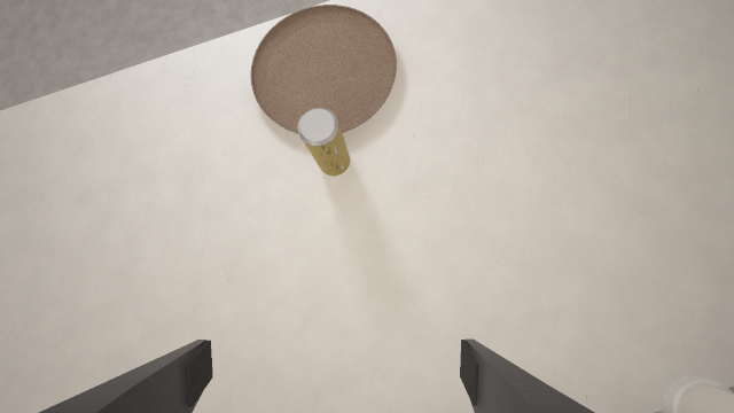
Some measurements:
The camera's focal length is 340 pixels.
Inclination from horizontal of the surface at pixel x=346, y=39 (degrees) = 0
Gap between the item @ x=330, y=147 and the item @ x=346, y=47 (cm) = 1.1
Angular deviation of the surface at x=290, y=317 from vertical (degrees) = 90
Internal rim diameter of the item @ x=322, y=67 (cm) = 24.7
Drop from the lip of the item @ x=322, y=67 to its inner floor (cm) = 1.7
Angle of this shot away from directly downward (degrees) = 13
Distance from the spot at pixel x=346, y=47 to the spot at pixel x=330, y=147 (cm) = 25.7
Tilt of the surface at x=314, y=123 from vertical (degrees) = 90
